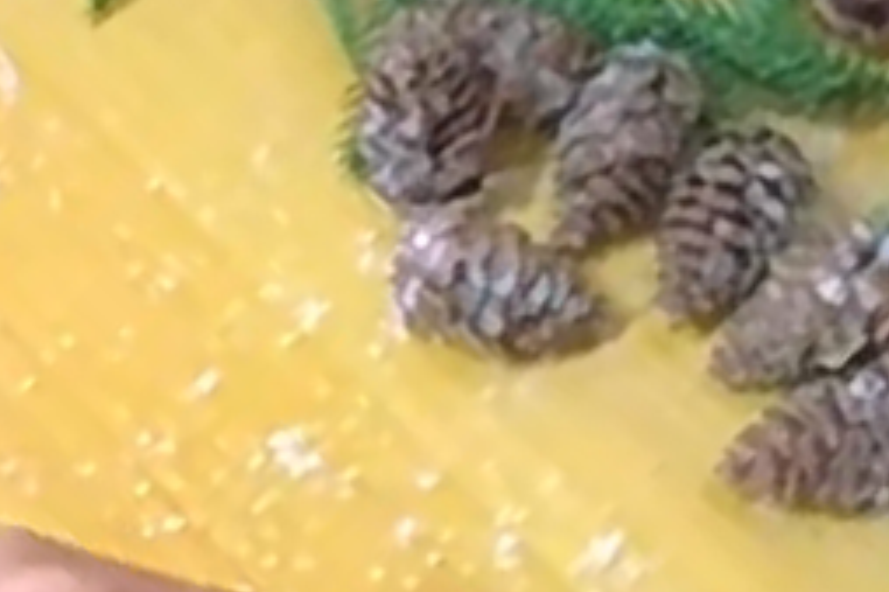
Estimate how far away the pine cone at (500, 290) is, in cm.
36.4
